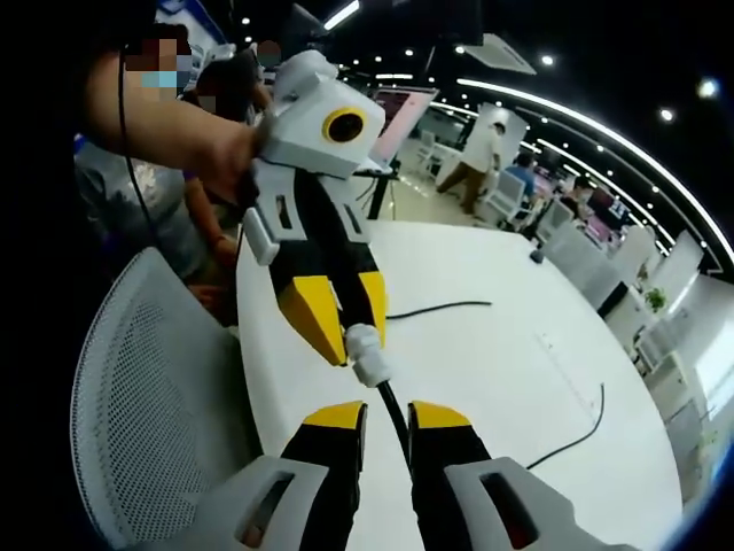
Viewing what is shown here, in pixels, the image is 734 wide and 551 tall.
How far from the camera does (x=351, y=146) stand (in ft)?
0.475

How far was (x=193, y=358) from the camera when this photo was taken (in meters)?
0.205

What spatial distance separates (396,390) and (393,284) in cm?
22.1

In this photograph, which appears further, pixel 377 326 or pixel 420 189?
pixel 420 189

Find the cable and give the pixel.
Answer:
(395, 410)

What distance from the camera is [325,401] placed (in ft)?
0.874

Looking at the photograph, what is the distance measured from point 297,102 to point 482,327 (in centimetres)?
46.9

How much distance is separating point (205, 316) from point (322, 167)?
0.252 metres

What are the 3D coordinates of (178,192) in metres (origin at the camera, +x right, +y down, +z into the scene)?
(-0.506, -0.235, 0.429)

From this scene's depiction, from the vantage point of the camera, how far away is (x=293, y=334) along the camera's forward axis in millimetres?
323

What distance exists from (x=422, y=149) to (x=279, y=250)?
459.3 centimetres

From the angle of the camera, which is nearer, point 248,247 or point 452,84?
point 248,247

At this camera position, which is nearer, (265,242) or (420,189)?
(265,242)

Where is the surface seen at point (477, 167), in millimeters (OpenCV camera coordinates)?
(1379, -1615, 2856)

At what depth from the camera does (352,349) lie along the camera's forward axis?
12.2cm

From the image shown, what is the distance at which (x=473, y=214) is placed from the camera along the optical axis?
3294 mm

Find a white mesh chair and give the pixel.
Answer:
(150, 392)

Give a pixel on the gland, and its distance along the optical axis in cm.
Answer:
[367, 357], 11.9 cm

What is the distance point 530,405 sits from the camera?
0.329 meters

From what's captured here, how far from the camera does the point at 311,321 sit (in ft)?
0.391
